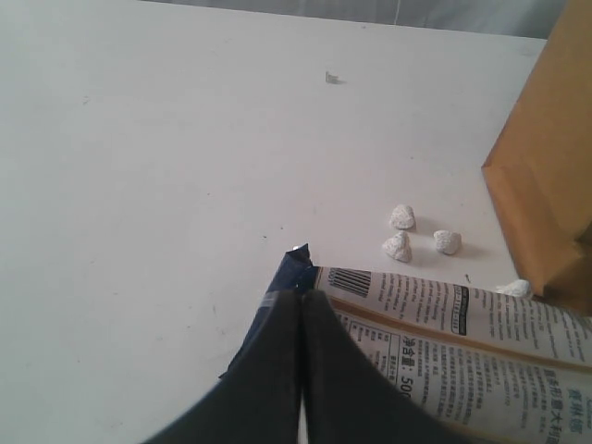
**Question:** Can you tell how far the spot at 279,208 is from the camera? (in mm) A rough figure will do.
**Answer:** 345

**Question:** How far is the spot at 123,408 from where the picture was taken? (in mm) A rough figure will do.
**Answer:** 228

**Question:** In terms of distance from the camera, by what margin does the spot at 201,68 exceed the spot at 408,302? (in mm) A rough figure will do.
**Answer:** 278

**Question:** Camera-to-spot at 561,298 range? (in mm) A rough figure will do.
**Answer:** 284

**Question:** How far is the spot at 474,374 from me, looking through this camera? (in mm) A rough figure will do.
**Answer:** 219

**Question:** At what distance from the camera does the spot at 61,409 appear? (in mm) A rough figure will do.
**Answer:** 226

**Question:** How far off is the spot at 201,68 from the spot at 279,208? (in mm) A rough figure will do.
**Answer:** 260

